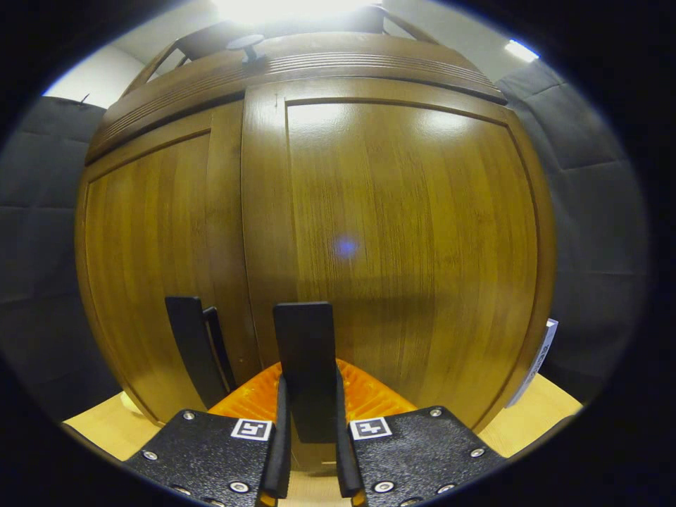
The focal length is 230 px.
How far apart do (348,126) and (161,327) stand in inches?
9.40

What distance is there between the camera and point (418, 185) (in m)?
0.141

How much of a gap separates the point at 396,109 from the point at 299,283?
165mm

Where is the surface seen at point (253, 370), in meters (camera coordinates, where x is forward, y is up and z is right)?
(0.138, -0.099, -0.060)

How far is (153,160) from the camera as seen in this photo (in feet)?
0.436

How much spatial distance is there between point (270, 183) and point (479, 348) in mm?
221

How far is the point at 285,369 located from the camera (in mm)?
105

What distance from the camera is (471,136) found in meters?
0.142

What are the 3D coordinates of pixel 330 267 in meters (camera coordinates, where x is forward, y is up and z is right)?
(0.142, -0.010, -0.005)

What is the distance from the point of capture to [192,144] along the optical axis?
13.4 cm

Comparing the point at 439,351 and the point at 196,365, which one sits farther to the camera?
the point at 439,351

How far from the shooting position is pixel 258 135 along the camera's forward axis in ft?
0.441

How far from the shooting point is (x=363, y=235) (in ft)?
0.463

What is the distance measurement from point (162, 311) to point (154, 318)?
1.5 centimetres

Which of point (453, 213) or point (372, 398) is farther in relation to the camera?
point (453, 213)

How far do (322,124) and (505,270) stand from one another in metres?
0.187

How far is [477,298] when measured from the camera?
147 millimetres

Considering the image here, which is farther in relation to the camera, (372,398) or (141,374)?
(141,374)

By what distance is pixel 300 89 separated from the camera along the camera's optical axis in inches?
5.30

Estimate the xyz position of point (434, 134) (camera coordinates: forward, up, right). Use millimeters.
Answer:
(140, 103, 77)

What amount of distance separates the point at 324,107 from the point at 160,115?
0.528ft
